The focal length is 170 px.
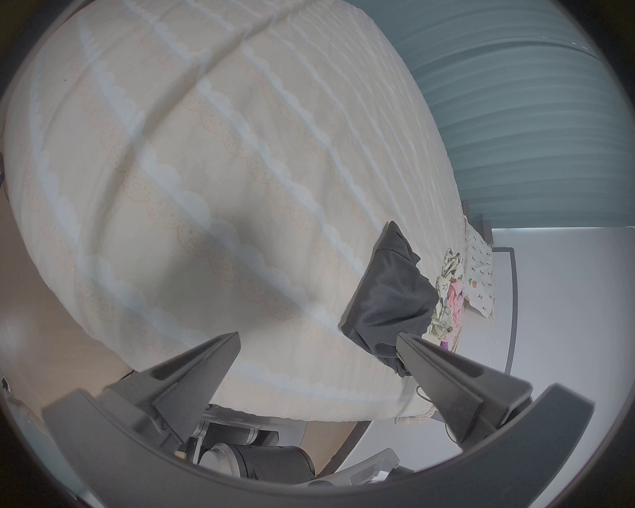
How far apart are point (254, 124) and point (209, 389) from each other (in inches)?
7.66

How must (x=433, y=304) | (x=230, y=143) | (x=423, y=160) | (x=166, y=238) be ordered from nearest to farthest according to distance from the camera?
(x=166, y=238)
(x=230, y=143)
(x=433, y=304)
(x=423, y=160)

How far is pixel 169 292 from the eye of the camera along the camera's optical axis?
9.2cm

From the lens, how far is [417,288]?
29.9 centimetres

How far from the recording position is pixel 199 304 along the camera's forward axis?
0.343 feet

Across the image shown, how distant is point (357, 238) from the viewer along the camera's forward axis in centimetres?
21.2

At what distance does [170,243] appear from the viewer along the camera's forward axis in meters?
0.09

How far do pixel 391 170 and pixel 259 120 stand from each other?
24.3 cm

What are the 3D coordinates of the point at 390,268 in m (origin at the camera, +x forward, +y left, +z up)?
(0.223, -0.100, -0.019)

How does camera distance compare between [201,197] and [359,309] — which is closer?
[201,197]

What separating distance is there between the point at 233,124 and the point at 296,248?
124 mm

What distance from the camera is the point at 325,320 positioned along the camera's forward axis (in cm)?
17.8

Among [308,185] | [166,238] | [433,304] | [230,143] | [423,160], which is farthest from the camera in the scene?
[423,160]

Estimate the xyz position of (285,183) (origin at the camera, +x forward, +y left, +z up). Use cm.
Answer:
(14.9, 2.9, 6.5)

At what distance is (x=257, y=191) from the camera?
0.436 ft

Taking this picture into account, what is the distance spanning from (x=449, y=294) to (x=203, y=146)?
69.6cm

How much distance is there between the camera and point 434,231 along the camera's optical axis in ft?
1.50

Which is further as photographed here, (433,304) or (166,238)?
(433,304)

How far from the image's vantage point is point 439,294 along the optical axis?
45.6 cm

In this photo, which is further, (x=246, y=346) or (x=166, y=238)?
(x=246, y=346)

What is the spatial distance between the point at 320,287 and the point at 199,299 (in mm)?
111

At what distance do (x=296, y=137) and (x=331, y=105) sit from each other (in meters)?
0.10

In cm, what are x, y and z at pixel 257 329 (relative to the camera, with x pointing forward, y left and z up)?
(13.1, 5.0, -6.2)
